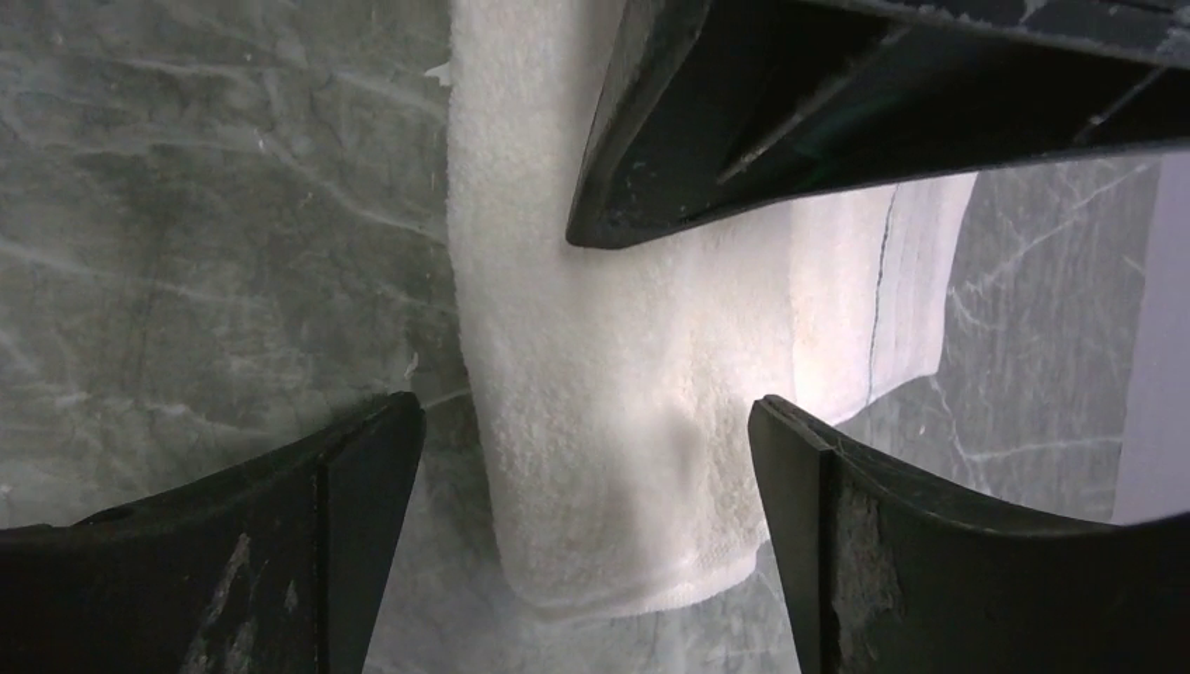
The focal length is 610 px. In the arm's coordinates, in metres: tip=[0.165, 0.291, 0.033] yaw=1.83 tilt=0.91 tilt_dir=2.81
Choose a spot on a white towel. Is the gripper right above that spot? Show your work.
White towel: at (630, 343)
Going straight down, the gripper lands at: (574, 407)
Error right in the image: about 0.016 m
Error up in the image: about 0.016 m
Image right, in the arm's axes = (cos(yaw), sin(yaw)) = (cos(1.83), sin(1.83)) = (-0.256, 0.967)
Image up, in the arm's axes = (-sin(yaw), cos(yaw)) = (-0.967, -0.256)
Move = error right * image right + error up * image up = 0.016 * (-0.256, 0.967) + 0.016 * (-0.967, -0.256) = (-0.020, 0.011) m
Goal = tip + move = (0.165, 0.291) + (-0.020, 0.011) = (0.145, 0.302) m
Length of the move = sqrt((-0.020)^2 + 0.011^2) = 0.023 m
Lined up (within 0.02 m)? 0.023 >= 0.02, so no
